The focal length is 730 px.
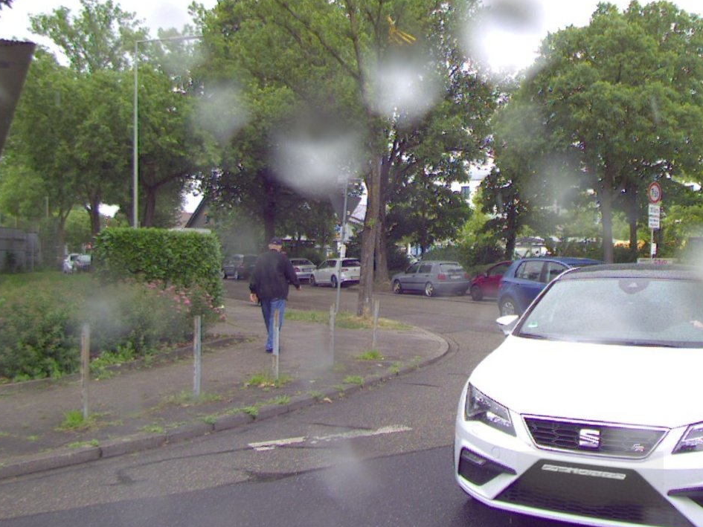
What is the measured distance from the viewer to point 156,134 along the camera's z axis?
28655 millimetres

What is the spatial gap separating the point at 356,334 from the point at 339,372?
425 centimetres

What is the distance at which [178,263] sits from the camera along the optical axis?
15242mm

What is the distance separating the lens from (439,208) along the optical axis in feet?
129

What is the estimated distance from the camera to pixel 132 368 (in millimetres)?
9202

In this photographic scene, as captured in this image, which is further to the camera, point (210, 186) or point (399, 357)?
point (210, 186)

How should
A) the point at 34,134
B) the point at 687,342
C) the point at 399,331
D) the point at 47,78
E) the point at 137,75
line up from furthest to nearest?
the point at 34,134
the point at 47,78
the point at 137,75
the point at 399,331
the point at 687,342

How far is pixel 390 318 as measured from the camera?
630 inches

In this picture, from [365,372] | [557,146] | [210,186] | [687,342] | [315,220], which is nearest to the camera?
[687,342]

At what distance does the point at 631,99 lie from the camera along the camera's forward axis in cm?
1801

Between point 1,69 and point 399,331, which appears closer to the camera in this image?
point 399,331

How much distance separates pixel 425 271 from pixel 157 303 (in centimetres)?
1962

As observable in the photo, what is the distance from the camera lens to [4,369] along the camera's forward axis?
8.39 meters

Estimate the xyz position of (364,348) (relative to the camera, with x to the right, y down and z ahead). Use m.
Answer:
(0.19, 1.19, 10.63)

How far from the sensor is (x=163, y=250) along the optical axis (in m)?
15.1

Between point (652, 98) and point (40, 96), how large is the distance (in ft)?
76.5

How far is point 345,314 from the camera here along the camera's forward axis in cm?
1559

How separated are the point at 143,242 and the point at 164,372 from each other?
255 inches

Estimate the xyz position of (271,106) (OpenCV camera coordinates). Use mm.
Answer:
(-1969, -3743, 18254)

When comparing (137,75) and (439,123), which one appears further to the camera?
(439,123)

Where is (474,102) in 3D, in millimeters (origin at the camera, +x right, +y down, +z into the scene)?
(6116, -7650, 35726)

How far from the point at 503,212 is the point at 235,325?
976 inches

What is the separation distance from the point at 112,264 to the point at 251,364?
273 inches
